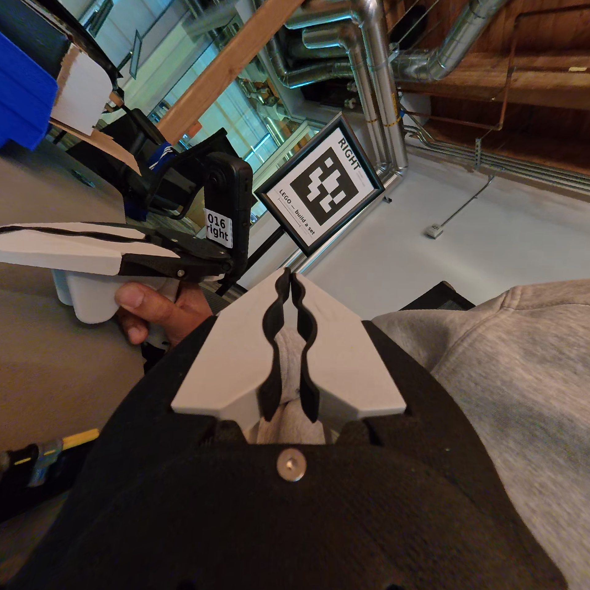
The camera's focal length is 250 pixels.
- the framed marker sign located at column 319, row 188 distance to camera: 71.4cm
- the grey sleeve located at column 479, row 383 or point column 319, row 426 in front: The grey sleeve located at column 479, row 383
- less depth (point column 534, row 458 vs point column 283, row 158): Point column 534, row 458
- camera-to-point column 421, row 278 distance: 244.6cm
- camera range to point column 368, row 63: 212.6cm
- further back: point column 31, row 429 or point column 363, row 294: Point column 363, row 294
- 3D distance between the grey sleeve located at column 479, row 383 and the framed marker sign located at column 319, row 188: 63.7cm
